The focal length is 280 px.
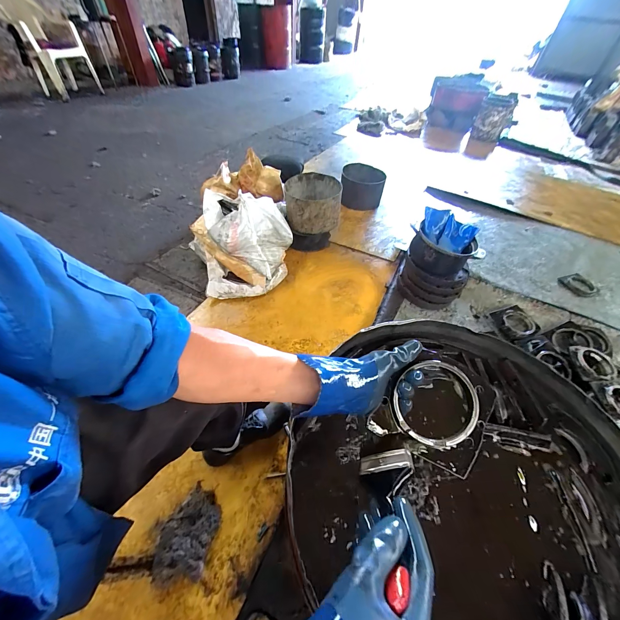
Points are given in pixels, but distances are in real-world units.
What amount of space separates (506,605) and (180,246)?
153.2 centimetres

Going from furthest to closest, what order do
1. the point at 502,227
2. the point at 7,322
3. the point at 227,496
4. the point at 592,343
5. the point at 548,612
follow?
the point at 502,227
the point at 592,343
the point at 227,496
the point at 548,612
the point at 7,322

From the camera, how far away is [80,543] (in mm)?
324

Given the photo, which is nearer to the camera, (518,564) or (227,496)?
(518,564)

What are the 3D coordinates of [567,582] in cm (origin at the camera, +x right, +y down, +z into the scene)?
(36.5, 38.6, 39.4)

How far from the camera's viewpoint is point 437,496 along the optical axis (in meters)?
0.455

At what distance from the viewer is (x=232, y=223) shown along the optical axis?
1.190 m

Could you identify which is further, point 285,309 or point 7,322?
point 285,309

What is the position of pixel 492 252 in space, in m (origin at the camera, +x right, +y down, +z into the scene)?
(0.986, -0.312, 1.502)

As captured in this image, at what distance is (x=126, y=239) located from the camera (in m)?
1.469

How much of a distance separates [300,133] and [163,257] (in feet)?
5.825

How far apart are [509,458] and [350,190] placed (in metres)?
1.534

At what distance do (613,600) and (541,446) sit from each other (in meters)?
0.197

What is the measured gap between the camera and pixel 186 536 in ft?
2.105

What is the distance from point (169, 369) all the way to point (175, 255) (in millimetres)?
1194

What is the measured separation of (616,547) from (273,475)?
26.71 inches

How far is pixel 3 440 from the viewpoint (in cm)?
19.9

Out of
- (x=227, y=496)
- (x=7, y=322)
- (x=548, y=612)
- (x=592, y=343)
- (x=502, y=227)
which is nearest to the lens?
(x=7, y=322)

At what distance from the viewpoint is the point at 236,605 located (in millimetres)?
604

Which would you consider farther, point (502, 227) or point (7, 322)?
point (502, 227)

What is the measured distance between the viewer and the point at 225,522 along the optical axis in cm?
70.5

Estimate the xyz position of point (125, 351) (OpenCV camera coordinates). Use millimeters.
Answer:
(-187, 42, 280)

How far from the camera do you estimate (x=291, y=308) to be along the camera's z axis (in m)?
1.225
